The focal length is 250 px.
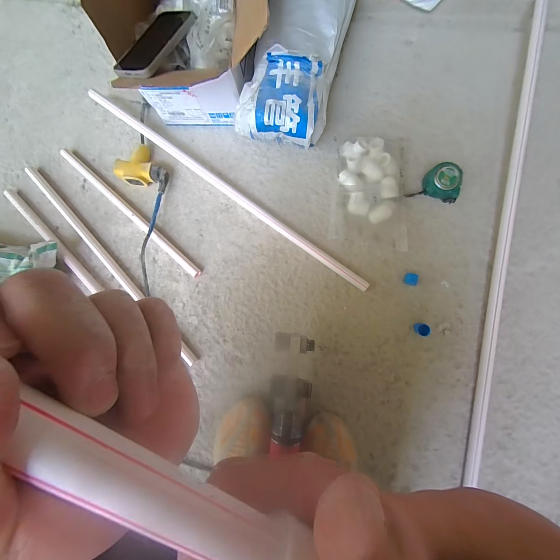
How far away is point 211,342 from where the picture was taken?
1.778 feet

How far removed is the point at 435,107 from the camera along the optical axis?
0.541 metres

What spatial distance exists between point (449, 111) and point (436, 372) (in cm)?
54.4

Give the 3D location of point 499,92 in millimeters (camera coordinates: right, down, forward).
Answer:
(451, -386, 519)

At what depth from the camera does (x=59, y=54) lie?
2.038 feet

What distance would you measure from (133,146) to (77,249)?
10.83 inches

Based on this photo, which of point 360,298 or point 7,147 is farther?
point 7,147

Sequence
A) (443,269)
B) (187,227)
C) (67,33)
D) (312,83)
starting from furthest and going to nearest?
1. (67,33)
2. (187,227)
3. (443,269)
4. (312,83)

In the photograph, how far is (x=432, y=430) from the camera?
18.89 inches

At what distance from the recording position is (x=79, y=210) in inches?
23.28

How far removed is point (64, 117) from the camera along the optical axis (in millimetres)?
620

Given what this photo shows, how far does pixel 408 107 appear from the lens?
1.794 feet

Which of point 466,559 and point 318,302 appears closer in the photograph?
point 466,559

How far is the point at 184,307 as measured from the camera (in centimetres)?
55.4

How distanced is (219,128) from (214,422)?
0.647 meters

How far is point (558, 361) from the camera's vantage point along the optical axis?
46.8 centimetres

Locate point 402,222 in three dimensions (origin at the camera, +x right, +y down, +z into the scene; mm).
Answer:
(240, -112, 492)

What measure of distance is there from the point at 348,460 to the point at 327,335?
0.762 feet

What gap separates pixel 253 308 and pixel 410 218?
371 mm

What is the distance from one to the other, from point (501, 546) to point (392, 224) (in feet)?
1.458

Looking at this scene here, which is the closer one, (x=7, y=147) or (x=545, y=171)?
(x=545, y=171)

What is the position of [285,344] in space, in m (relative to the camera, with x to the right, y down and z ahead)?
(0.009, 0.111, 0.435)

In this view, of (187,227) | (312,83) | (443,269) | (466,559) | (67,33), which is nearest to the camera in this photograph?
(466,559)
